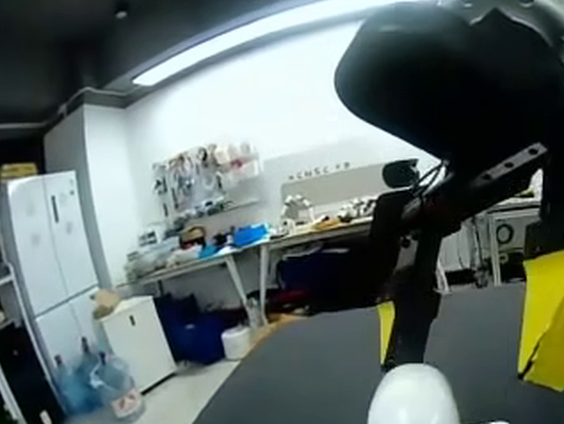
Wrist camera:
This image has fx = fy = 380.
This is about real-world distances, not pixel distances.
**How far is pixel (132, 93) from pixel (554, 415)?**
4.32 m

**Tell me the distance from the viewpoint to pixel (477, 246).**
2.35 m

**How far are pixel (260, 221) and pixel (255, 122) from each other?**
0.90 m

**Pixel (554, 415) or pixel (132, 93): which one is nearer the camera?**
pixel (554, 415)

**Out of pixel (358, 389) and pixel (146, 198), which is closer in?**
pixel (358, 389)

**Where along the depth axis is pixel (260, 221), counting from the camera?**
3.33 m

